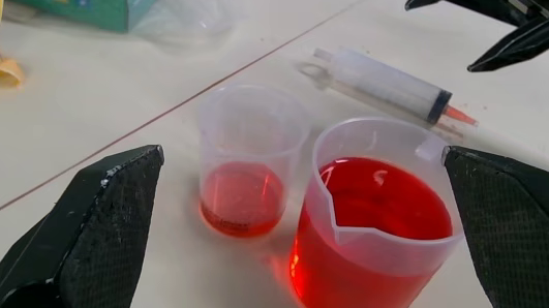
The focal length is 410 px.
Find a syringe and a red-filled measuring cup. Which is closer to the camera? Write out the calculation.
Syringe: pixel (351, 68), depth: about 45.6 cm
Red-filled measuring cup: pixel (351, 265), depth: about 20.0 cm
Depths: 20.0 < 45.6
Closer: red-filled measuring cup
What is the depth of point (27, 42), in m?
0.434
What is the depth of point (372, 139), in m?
0.252
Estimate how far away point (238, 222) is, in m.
0.277
